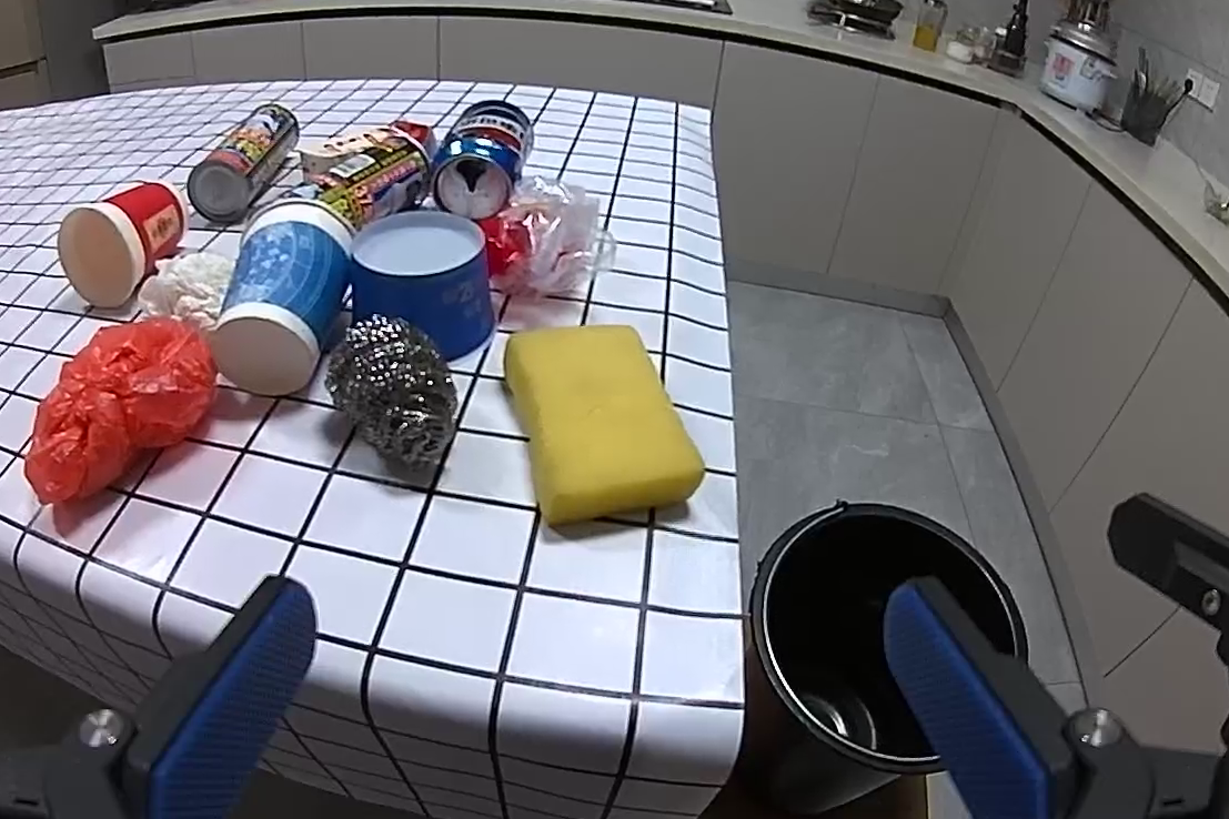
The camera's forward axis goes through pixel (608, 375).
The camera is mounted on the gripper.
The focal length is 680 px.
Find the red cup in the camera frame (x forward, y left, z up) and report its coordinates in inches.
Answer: (13.1, 11.2, 3.5)
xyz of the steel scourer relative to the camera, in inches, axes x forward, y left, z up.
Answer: (10.5, 3.2, -0.1)
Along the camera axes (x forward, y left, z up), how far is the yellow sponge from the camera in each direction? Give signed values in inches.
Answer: (11.3, -0.2, -0.5)
